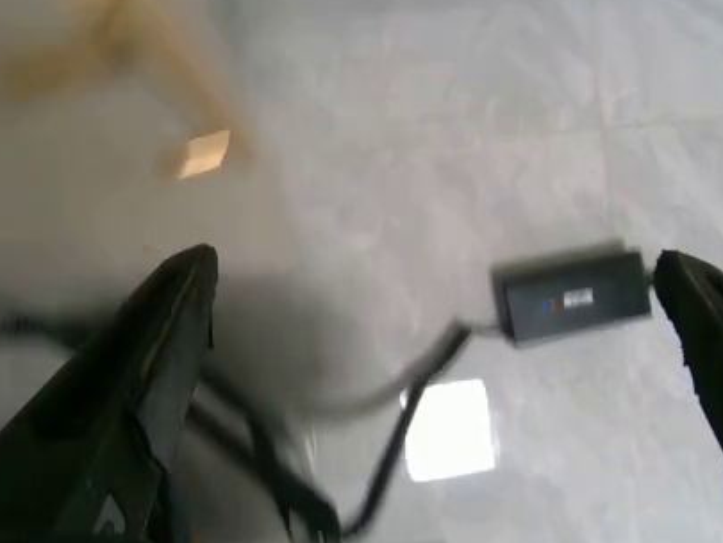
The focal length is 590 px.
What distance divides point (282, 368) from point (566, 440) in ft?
1.329

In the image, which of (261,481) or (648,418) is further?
(648,418)

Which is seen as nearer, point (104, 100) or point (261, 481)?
point (261, 481)

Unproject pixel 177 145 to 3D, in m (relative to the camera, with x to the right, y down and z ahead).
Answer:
(-0.241, -0.166, 0.793)

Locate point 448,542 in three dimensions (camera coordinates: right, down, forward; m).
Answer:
(0.122, 0.377, 0.811)

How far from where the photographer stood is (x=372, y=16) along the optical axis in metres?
0.785

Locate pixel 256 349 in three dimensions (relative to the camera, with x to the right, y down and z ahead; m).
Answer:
(-0.141, 0.104, 0.803)

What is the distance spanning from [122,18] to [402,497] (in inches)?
28.92

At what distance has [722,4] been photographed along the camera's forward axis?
0.803m

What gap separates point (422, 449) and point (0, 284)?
59.5 cm

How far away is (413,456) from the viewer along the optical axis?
31.76 inches

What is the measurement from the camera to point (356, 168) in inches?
31.39

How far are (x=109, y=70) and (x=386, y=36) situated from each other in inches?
14.30

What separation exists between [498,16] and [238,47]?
35.1cm

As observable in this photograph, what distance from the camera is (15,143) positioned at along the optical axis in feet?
2.590

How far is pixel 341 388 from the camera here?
2.638 feet

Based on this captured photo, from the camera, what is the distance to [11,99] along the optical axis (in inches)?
31.02

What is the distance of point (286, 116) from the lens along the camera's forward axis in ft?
2.603

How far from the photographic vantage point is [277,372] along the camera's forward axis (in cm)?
80.5

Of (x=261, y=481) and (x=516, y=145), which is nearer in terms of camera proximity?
(x=261, y=481)

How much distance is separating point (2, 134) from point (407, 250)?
0.546m
